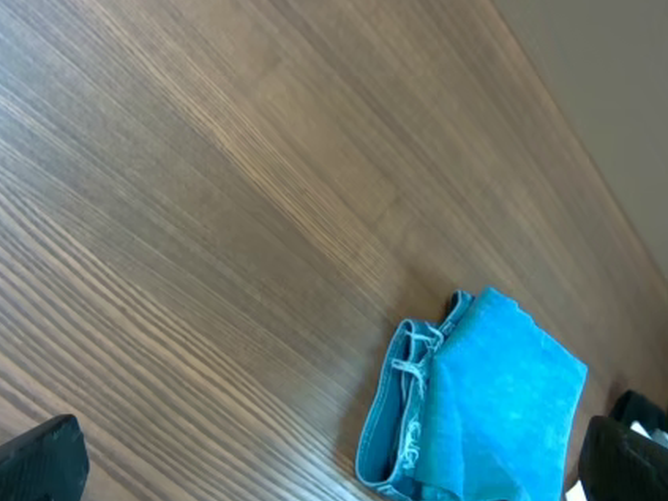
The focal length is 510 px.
[request] Please estimate how far the point at (56, 143) lies from the point at (630, 147). Answer in centimeters.
[reply] Going straight from the point at (56, 143) to the point at (630, 147) covers 63.4 centimeters.
[request] Please estimate how far the point at (376, 32) lies from the point at (618, 130). Answer in centimeters.
[reply] Going straight from the point at (376, 32) to the point at (618, 130) covers 34.6 centimeters.
[request] Please estimate how far the point at (311, 459) lies from the point at (24, 290). Answer in centimeters.
[reply] Going straight from the point at (311, 459) to the point at (24, 290) covers 25.4 centimeters.
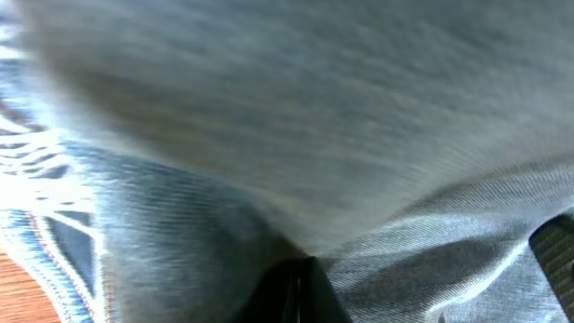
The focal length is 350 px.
[request] Please estimate how far the point at (419, 278) lies from the point at (227, 116). Answer in centimeters.
[reply] Going straight from the point at (419, 278) to the point at (227, 116) covers 9.4 centimeters.
[request] Please estimate how far the point at (278, 185) lies from the point at (479, 41). Answer in centimeters.
[reply] Going straight from the point at (278, 185) to the point at (479, 41) covers 6.8 centimeters.
[request] Please estimate how far the point at (103, 51) lies from the point at (557, 24). Answer in centimeters.
[reply] Going straight from the point at (103, 51) to the point at (557, 24) covers 11.8 centimeters.
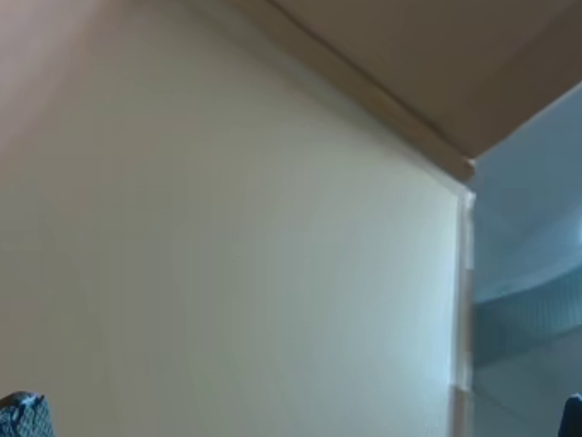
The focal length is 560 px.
[request] Please estimate how far the point at (581, 200) lies from the point at (186, 381). Answer in centimeters.
[reply] Going straight from the point at (581, 200) to the point at (186, 381) covers 238.6 centimeters.
[request] Please estimate how far the point at (29, 352) lies from the point at (171, 241). Answer in centimeters.
[reply] Going straight from the point at (29, 352) to the point at (171, 241) covers 22.9 centimeters.
[request] Please estimate how far the point at (128, 113) lies from the point at (277, 374). Answer in centimeters.
[reply] Going straight from the point at (128, 113) to the point at (277, 374) covers 43.9 centimeters.
